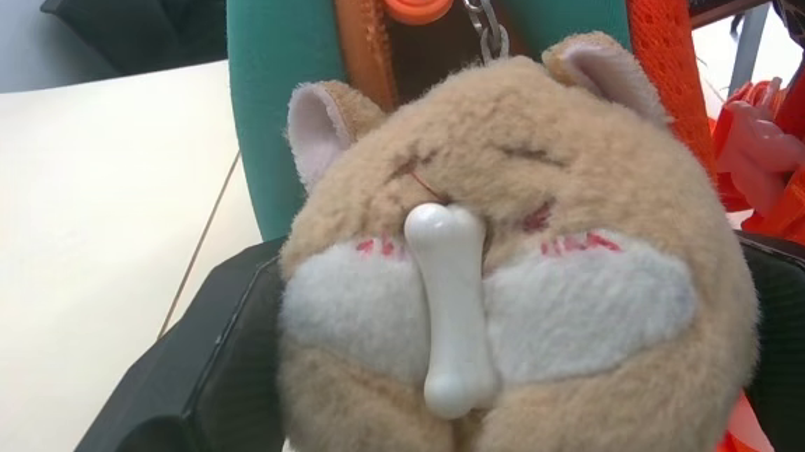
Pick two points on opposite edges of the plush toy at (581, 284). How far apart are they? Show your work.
Physical size ≈ 6.2 cm
Opposite edges: (281, 277), (753, 288)
Size in the image = √((753 - 281)² + (288 - 277)²) = 472 px
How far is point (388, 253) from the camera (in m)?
0.071
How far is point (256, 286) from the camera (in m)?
0.072
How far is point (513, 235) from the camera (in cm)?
6.9
